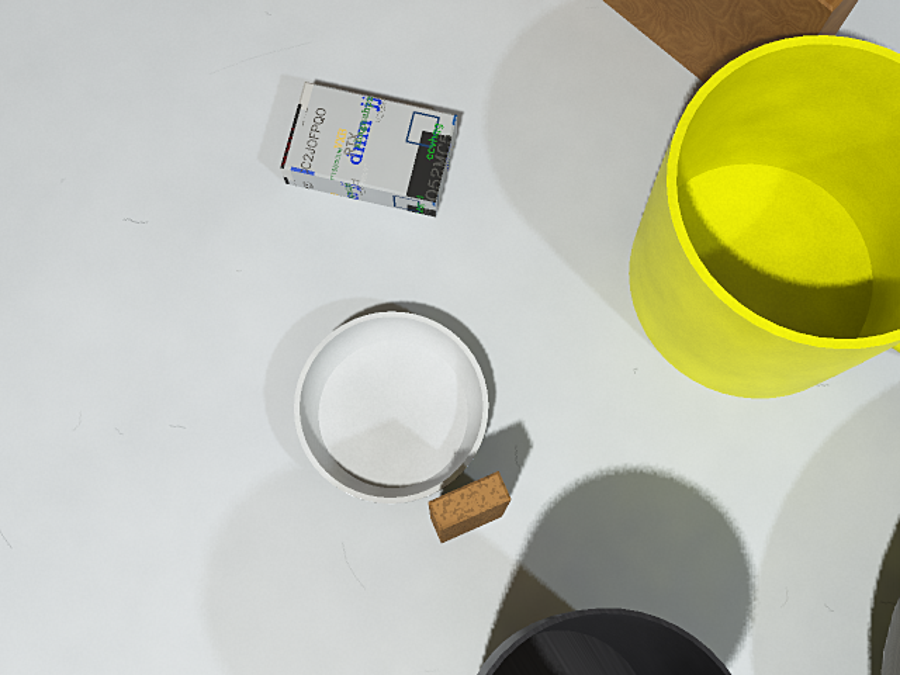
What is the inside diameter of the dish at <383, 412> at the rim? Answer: 6 cm.
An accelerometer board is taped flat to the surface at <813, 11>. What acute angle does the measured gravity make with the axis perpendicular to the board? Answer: 90 deg.
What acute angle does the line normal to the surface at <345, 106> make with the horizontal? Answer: 90 deg.
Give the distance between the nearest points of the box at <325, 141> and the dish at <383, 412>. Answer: 4 cm.
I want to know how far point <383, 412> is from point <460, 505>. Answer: 7 cm.
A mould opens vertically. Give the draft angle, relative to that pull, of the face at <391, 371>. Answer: 90 deg.
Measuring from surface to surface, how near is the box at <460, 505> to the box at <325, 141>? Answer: 10 cm.
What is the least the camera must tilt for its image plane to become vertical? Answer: 77 deg.
